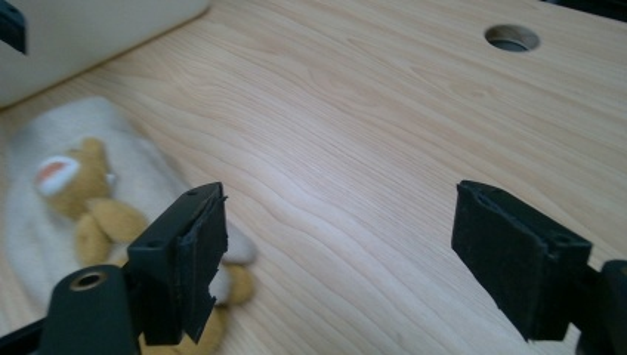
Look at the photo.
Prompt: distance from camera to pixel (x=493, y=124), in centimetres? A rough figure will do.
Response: It's about 24cm away.

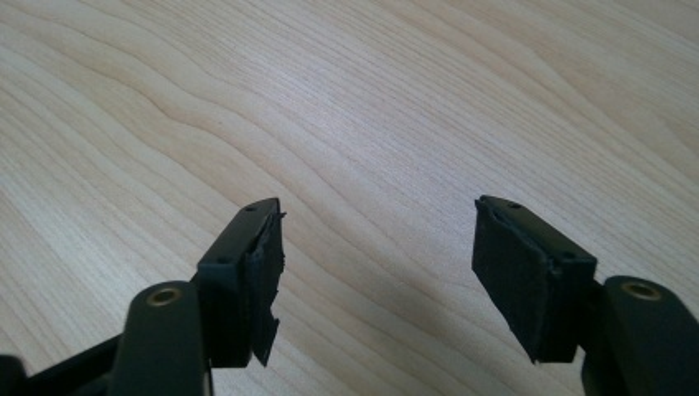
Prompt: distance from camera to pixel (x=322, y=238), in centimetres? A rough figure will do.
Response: It's about 14cm away.

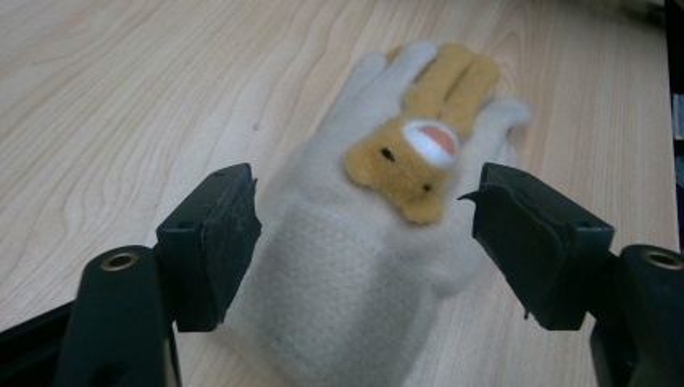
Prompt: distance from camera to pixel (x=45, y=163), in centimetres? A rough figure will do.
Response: It's about 16cm away.

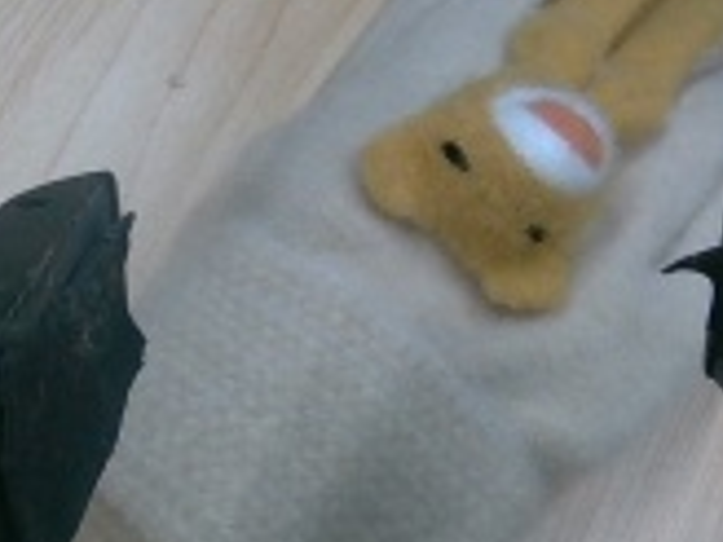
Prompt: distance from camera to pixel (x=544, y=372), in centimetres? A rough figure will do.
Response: It's about 16cm away.

